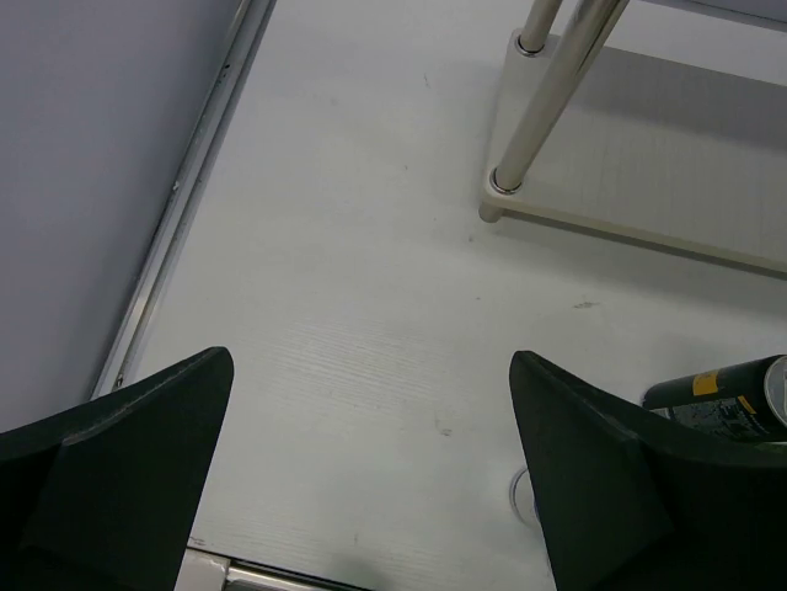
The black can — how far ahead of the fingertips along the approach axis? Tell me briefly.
Approximately 7.2 centimeters.
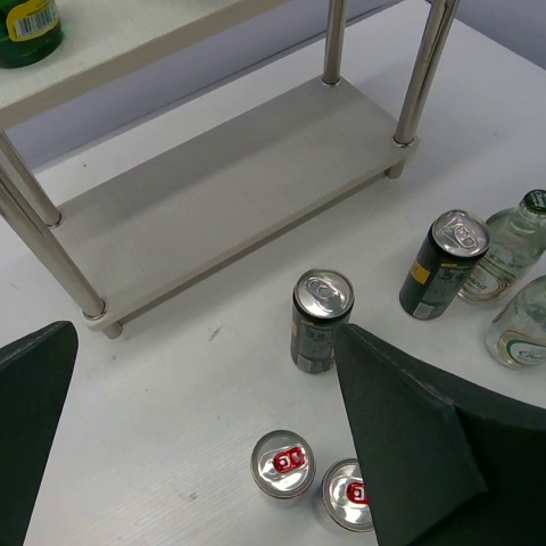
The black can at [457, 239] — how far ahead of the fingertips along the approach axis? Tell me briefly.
Approximately 21.5 centimeters.
